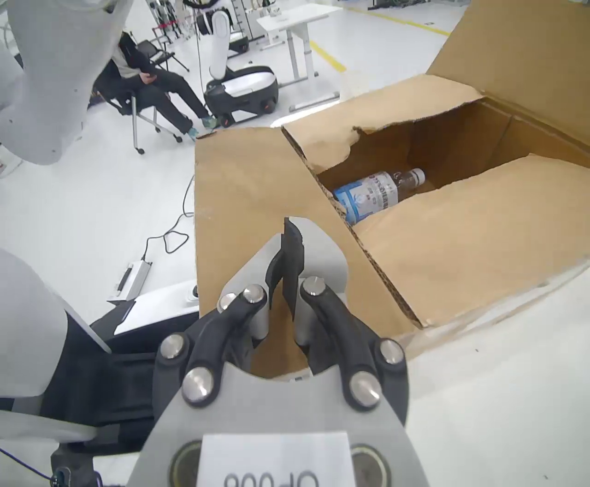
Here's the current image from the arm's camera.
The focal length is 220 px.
What is the distance between the spot at pixel (450, 26) and the bottle near (373, 192), measured point to point in m? Number only.
=> 3.89
How far is the spot at pixel (162, 137) from me, looking through this camera in m? Number only.
=> 2.36
Work out how far the bottle near (373, 192) is from the camera's viewpoint. Answer in m. Number only.
=> 0.31
Find the real distance, not the image one, between the spot at pixel (271, 74) and the spot at pixel (440, 297). Answer in m. Number only.
=> 2.32
From the camera, how far is the spot at pixel (271, 74) in m? Number only.
=> 1.90
What's the 3D distance the spot at pixel (162, 137) to the spot at pixel (376, 254) in m? Number only.
=> 2.82
how far apart the spot at pixel (151, 193) and the spot at pixel (168, 109)
Answer in m. Number only.
=> 0.79
